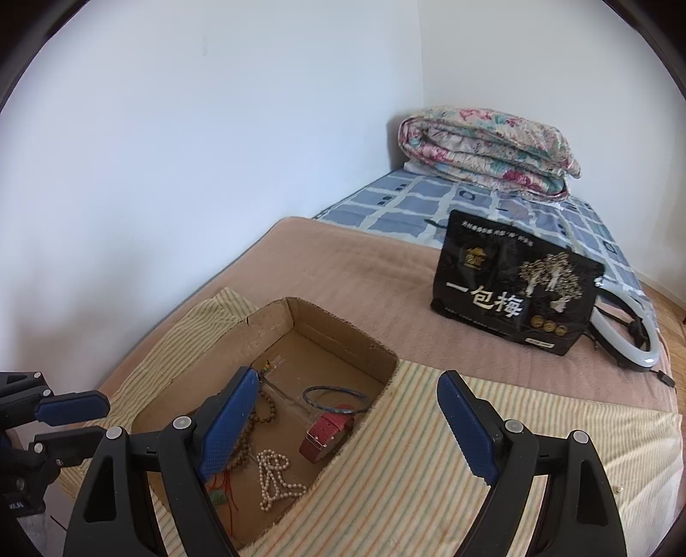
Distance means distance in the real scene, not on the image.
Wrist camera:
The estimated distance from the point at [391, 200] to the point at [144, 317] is 717 millimetres.
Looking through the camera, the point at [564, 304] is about 256 millimetres away.
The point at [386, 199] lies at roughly 767 millimetres from the camera.
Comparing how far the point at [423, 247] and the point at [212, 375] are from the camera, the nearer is the point at [212, 375].
